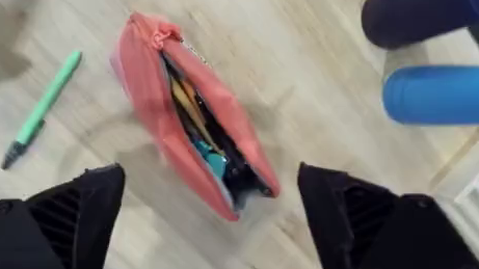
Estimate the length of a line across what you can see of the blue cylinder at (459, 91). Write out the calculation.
True size ≈ 6.2 cm
Opposite edges: (459, 65), (459, 125)
Size in the image = 125 - 65 = 60 px
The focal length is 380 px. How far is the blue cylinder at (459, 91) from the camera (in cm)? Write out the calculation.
Depth = focal length * true size / size in the image = 380 * 6.2 / 60 = 39.3 cm
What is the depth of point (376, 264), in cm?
11.7
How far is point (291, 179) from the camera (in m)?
0.473
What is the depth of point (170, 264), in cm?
45.6
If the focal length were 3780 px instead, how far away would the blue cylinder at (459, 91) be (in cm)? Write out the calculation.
Depth = focal length * true size / size in the image = 3780 * 6.2 / 60 = 390.6 cm
